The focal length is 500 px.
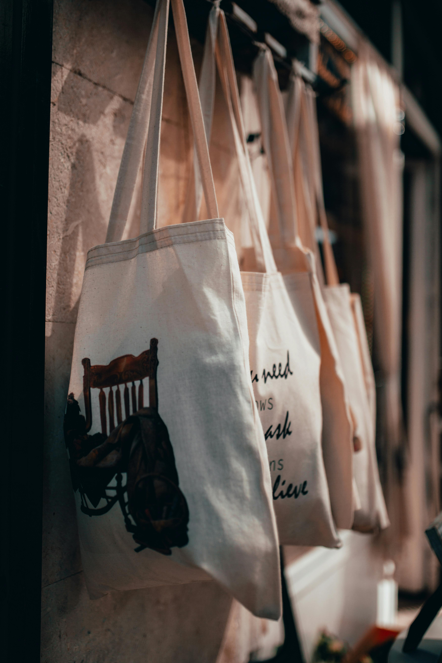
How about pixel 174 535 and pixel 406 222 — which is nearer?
pixel 174 535

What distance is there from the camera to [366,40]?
2044 millimetres

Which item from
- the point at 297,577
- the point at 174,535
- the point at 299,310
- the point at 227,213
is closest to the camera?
the point at 174,535

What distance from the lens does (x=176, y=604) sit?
110cm

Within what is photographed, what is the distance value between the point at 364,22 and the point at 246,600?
2.34 m

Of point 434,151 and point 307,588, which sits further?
point 434,151

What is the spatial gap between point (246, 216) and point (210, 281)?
18.3 inches

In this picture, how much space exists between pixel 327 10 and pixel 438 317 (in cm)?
195

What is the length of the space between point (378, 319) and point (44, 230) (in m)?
1.64

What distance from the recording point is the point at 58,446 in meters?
0.88

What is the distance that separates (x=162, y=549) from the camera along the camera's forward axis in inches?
27.7

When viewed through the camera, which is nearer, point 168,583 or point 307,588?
point 168,583

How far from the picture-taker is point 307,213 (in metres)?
1.24

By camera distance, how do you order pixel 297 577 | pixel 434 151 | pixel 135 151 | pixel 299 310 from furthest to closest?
pixel 434 151
pixel 297 577
pixel 299 310
pixel 135 151

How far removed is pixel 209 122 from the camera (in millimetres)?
1011

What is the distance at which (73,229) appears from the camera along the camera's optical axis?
0.91 metres

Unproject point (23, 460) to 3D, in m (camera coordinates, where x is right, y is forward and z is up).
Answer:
(-0.30, 0.77, -0.20)

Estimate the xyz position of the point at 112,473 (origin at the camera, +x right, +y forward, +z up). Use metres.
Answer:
(-0.16, 0.74, -0.21)

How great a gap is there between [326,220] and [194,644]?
4.27ft

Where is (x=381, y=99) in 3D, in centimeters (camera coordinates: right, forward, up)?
(65, 202, 94)

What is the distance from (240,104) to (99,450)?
0.99 metres

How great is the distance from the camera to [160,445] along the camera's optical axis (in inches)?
28.1

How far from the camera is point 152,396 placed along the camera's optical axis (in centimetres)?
73
